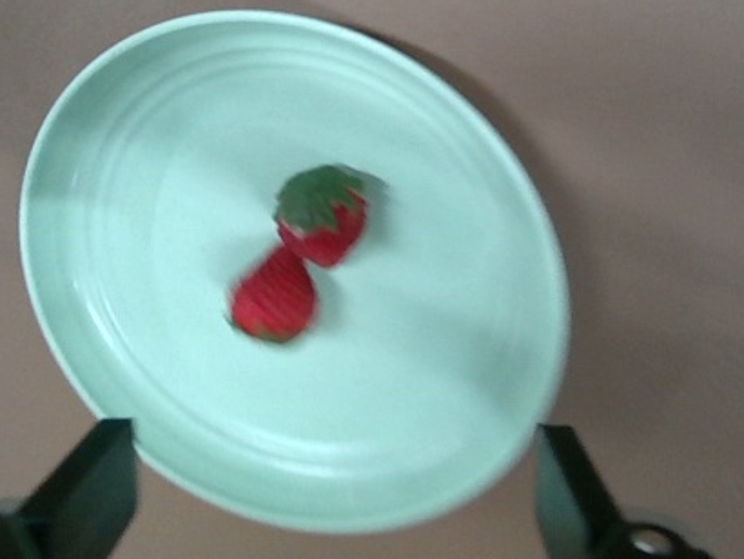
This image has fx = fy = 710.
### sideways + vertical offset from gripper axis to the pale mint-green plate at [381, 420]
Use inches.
0.4 inches right; 1.3 inches down.

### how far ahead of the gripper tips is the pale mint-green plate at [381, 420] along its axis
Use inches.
4.3 inches forward.

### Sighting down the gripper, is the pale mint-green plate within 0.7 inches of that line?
No

